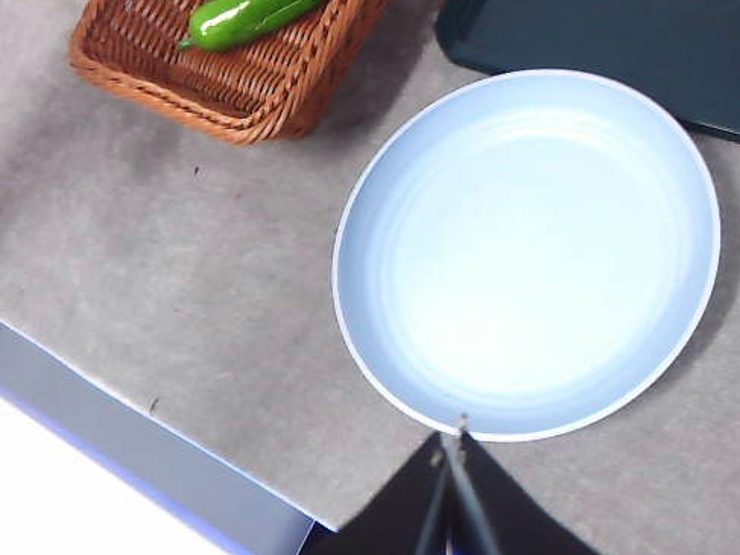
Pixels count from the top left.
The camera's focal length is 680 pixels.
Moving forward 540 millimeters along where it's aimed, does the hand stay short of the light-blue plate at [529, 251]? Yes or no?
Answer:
no
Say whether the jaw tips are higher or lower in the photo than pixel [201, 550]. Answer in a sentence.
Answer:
The jaw tips are higher in the photo.
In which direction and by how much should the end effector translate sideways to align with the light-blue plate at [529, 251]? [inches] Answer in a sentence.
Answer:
The horizontal offset in the image from the tool tip to the light-blue plate at [529, 251] is 1.7 inches right.
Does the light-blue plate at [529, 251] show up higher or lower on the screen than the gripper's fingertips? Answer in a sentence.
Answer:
In the image, the light-blue plate at [529, 251] appears higher than the gripper's fingertips.
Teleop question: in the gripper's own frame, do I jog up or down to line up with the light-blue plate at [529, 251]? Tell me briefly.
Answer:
You'd move down.
